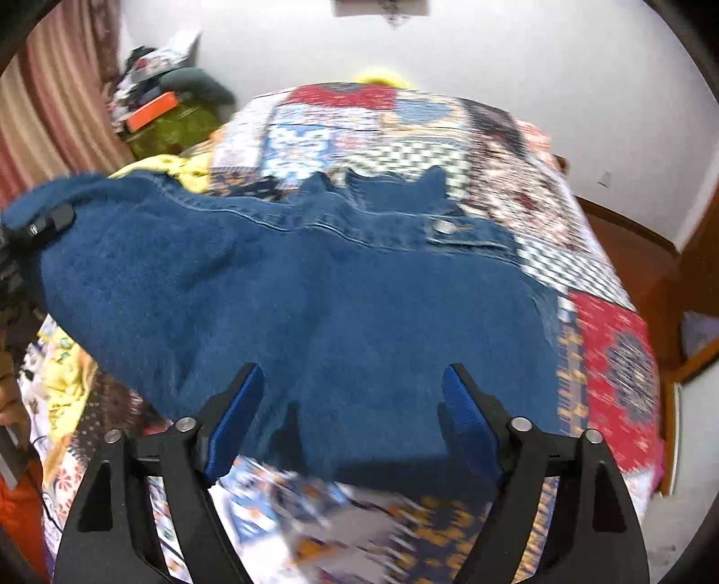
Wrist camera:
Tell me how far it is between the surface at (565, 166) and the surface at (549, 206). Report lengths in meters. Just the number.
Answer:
0.359
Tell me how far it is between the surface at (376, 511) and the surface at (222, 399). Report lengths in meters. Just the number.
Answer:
0.130
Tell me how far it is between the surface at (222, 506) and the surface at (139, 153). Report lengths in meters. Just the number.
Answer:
1.786
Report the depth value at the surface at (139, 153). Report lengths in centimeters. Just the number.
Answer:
109.8
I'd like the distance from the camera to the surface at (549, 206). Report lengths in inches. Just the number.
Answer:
14.3
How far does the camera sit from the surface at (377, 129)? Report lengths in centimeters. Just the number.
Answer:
45.7
